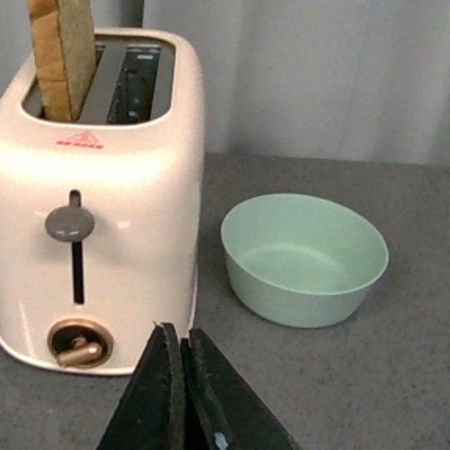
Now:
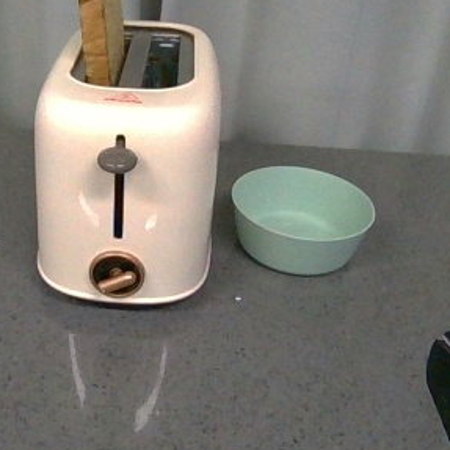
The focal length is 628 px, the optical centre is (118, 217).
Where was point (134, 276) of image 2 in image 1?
[99, 348]
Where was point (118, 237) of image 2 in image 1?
[79, 303]
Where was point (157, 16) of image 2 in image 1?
[139, 13]
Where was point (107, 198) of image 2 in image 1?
[64, 260]
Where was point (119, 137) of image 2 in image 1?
[74, 193]
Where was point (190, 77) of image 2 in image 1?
[166, 107]
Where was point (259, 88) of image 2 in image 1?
[257, 94]
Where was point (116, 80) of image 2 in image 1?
[80, 107]
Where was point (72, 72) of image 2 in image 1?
[24, 104]
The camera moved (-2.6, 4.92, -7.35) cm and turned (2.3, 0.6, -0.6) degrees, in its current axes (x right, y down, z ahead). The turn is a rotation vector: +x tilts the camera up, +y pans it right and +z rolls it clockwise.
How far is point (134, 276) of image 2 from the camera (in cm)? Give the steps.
Match in image 1: (99, 348)
Lens distortion: small
Corrected for the turn = (99, 348) rotated by (-2.3, -0.6, 0.6) degrees = (91, 374)
Shift in y = 374 - 276 = 98 px
Pixels from centre = 374 - 217 = 157 px
Depth = (focal length * move down - pixels from centre * move ahead) / shift = (628 * 4.92 - 157 * (-7.35)) / 98 = (3089.76 - (-1153.95)) / 98 = 4243.71 / 98 = 43.3 cm
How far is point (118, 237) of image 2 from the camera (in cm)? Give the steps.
Match in image 1: (79, 303)
Lens distortion: small
Corrected for the turn = (79, 303) rotated by (-2.3, -0.6, 0.6) degrees = (71, 328)
Shift in y = 328 - 237 = 91 px
Pixels from centre = 328 - 217 = 111 px
Depth = (focal length * move down - pixels from centre * move ahead) / shift = (628 * 4.92 - 111 * (-7.35)) / 91 = (3089.76 - (-815.85)) / 91 = 3905.61 / 91 = 42.9 cm
